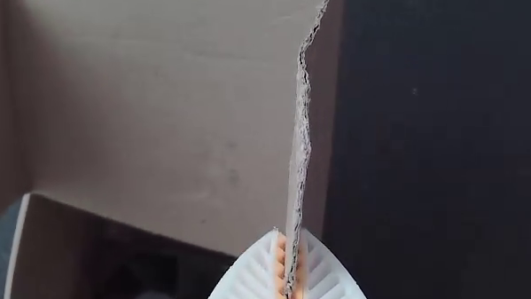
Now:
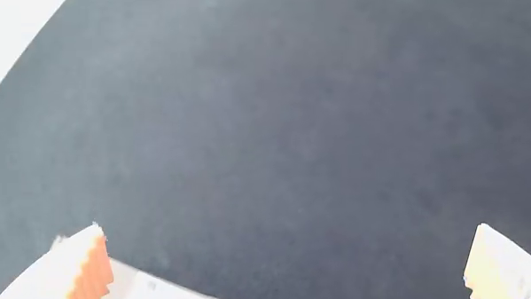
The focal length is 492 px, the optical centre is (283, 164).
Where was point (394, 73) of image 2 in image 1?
out of view
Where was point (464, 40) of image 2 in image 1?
out of view
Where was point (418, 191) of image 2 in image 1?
out of view
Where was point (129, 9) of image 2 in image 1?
out of view
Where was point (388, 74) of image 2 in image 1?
out of view
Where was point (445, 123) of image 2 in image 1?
out of view
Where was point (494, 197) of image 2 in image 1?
out of view
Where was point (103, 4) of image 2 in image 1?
out of view
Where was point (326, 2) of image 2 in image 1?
out of view
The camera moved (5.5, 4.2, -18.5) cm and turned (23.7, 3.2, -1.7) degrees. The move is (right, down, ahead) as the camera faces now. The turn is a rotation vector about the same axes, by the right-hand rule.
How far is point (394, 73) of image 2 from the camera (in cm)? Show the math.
In image 1: out of view, so can't triangulate
Depth ≈ 59.5 cm
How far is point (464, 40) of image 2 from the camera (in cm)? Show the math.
In image 1: out of view, so can't triangulate
Depth ≈ 62.1 cm
